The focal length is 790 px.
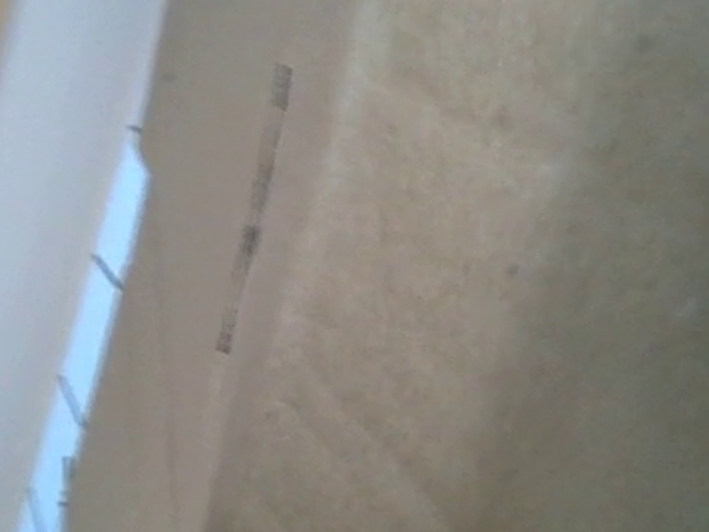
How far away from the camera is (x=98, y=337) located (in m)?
0.53

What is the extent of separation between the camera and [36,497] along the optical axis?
0.58m

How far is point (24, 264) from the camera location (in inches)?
23.35

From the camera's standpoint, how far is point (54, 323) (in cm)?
61.6

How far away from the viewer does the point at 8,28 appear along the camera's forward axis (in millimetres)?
545

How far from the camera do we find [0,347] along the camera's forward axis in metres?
0.60
